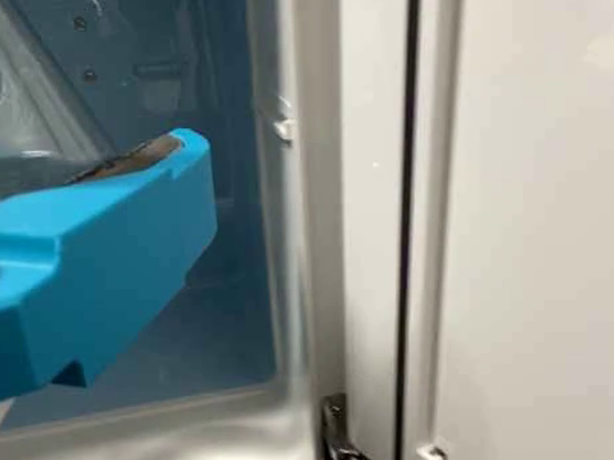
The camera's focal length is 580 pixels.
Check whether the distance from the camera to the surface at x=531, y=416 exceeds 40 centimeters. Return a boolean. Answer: False
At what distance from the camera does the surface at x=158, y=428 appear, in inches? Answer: Depth: 11.8 inches.
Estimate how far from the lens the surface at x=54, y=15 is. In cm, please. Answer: I'd say 35.0 centimeters.
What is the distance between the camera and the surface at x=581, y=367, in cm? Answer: I'd say 14.1 centimeters.
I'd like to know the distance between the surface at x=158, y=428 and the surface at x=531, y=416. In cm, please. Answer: They're about 20.4 centimeters apart.
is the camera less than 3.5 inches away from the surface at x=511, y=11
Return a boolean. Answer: False
